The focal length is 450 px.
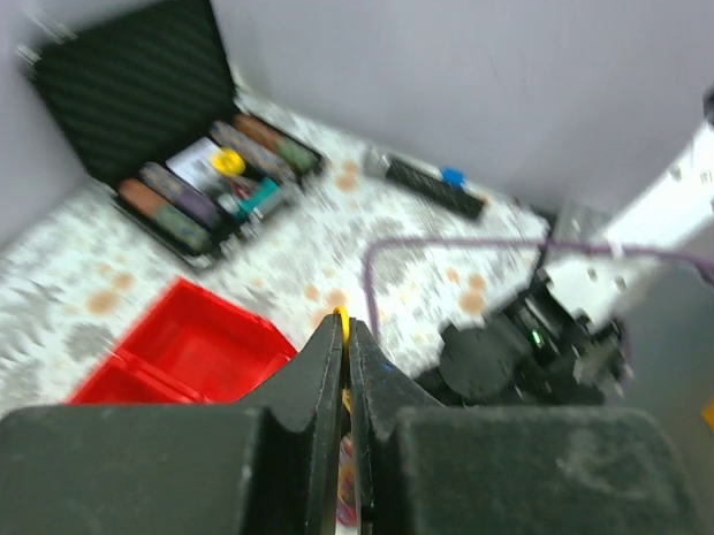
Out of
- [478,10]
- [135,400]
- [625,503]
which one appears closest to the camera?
[625,503]

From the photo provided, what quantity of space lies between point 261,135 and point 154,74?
18.8 centimetres

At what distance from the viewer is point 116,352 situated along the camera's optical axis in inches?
19.61

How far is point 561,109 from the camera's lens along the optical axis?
0.695m

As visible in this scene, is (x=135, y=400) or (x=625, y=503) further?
(x=135, y=400)

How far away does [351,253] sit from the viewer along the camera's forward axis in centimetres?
71.2

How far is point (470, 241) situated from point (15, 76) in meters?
0.679

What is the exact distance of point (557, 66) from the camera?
654 mm

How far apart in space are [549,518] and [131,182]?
0.769 m

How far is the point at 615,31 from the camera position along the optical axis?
23.29 inches

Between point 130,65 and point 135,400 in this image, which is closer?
point 135,400

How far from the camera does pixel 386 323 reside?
64.7 centimetres

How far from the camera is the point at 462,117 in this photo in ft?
2.560

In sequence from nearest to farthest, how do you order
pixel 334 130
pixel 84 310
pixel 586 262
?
pixel 586 262, pixel 84 310, pixel 334 130

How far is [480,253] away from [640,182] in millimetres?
271

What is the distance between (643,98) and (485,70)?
0.224 m

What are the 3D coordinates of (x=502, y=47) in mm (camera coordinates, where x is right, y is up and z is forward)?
(216, 326, 673)

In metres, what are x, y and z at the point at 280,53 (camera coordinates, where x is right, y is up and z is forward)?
(-0.149, 0.415, 0.874)

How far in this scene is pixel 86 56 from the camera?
23.72 inches

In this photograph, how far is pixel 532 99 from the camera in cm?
70.4

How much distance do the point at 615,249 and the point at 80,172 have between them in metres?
0.757

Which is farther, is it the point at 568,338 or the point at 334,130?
the point at 334,130

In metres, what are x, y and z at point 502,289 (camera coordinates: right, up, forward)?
(0.226, -0.034, 0.703)
